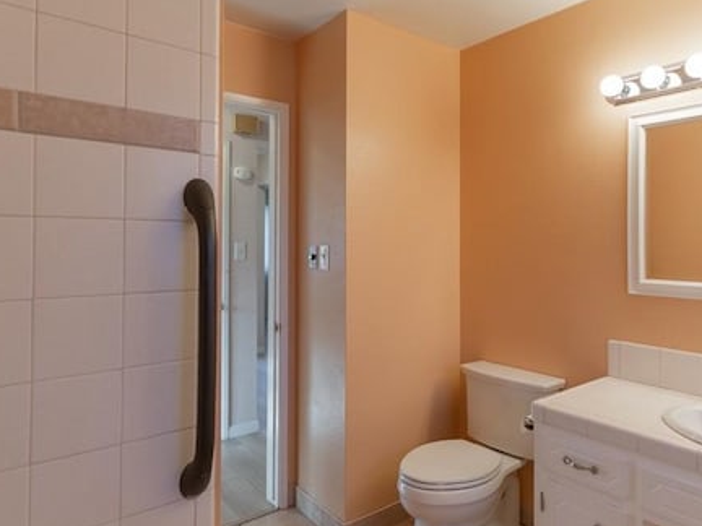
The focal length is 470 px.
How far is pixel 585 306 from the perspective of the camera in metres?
1.94

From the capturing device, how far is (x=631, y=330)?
1.80m

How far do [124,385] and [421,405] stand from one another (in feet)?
5.77

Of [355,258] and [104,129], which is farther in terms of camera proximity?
[355,258]

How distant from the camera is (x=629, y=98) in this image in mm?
1745

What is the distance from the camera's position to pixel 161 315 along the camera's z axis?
2.90ft

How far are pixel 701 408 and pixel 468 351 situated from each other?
1078mm

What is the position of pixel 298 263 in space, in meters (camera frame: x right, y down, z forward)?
(-0.26, 0.00, 2.38)

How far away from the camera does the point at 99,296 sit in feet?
2.71

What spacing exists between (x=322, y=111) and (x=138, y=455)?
1.72 metres

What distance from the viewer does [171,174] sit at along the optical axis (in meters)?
0.89

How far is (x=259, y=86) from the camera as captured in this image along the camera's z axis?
2.26 meters

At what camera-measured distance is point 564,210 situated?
2000mm

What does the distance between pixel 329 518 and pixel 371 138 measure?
1750 mm

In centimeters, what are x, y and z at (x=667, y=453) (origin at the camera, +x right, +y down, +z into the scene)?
(86, 52, 127)

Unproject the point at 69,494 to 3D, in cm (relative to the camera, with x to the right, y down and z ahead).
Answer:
(-46, 38, 81)

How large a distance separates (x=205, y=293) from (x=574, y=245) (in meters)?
1.67

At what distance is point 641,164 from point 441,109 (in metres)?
1.01

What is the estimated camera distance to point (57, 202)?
2.58ft

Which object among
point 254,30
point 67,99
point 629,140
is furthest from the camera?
point 254,30

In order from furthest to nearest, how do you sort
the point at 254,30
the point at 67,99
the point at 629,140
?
the point at 254,30 > the point at 629,140 > the point at 67,99

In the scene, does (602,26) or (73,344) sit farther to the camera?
(602,26)

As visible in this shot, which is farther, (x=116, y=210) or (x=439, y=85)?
(x=439, y=85)
